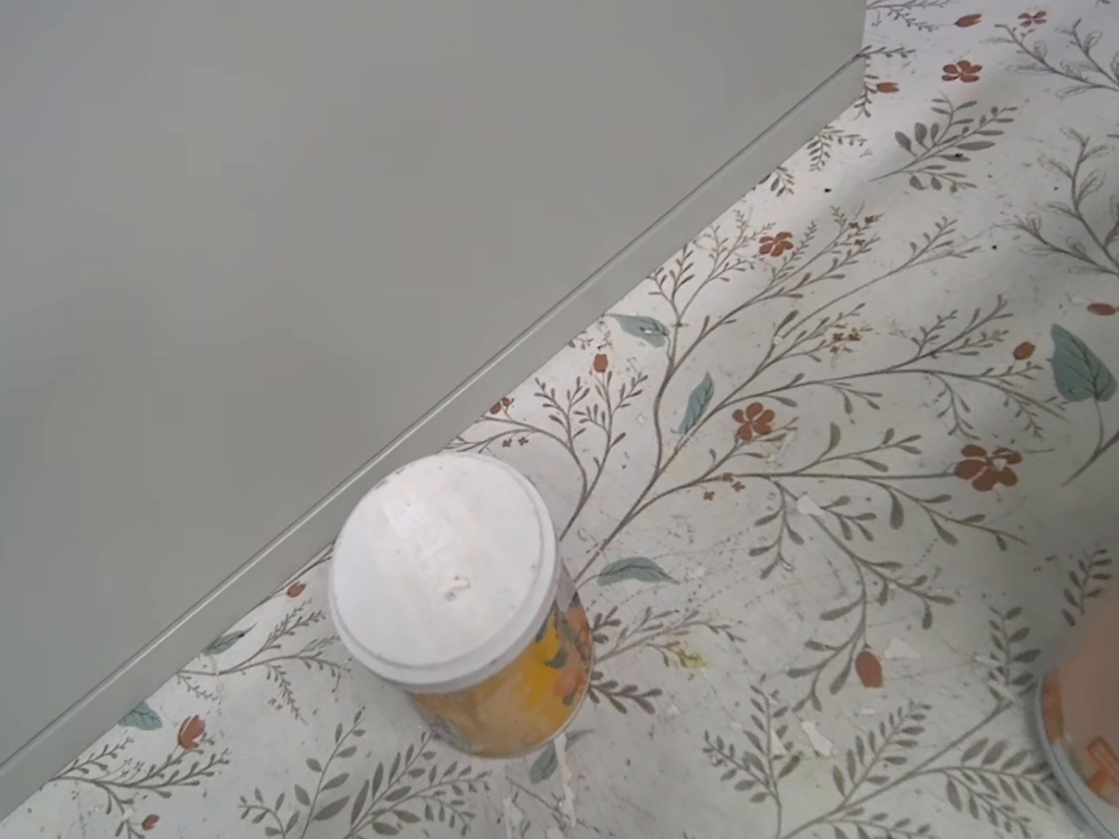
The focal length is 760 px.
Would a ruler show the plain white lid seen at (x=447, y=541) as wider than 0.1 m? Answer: no
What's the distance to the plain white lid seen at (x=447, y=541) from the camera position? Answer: It's about 21 cm away.
